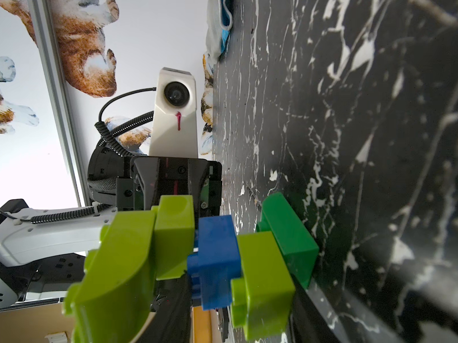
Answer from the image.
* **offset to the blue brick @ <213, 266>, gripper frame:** 1 cm to the left, 2 cm up, 1 cm back.
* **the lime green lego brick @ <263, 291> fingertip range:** 3 cm.
